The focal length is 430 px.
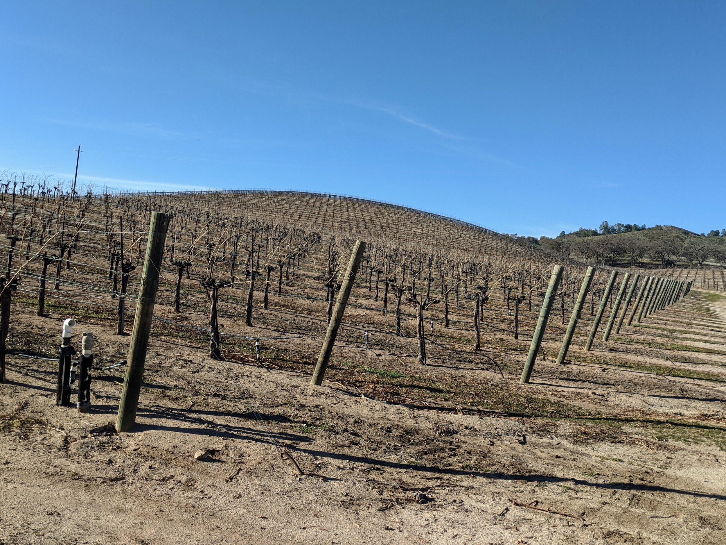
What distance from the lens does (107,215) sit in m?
27.6

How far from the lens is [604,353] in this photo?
41.3 ft

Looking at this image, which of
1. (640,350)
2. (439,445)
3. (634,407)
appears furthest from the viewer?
(640,350)

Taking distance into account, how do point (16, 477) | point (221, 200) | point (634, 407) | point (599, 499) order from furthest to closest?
point (221, 200) > point (634, 407) > point (599, 499) > point (16, 477)

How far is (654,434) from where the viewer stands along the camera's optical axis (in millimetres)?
6078

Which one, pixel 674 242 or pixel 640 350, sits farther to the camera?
pixel 674 242

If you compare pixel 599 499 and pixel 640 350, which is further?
pixel 640 350

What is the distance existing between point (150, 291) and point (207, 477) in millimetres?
1766

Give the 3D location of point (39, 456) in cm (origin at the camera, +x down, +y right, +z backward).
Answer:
(156, -274, -363)

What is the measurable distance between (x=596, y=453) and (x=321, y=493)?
11.7ft

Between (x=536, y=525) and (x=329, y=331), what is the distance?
3.43 m

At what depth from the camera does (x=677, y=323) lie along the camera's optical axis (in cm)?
2305

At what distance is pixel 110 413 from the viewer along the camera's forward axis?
178 inches

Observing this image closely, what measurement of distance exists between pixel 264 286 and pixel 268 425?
14.4 m

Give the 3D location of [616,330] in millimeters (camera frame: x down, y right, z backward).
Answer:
(2359, 10303, -17422)

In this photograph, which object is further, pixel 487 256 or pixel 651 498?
pixel 487 256

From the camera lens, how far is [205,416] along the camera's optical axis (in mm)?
4797

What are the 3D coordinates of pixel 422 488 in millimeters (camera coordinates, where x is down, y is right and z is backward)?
(1973, 544, -3928)

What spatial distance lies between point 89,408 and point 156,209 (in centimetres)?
4056

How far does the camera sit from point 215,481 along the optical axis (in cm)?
363

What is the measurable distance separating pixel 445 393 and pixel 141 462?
15.5 feet

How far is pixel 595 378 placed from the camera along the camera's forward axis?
927 cm

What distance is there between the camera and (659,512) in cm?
392
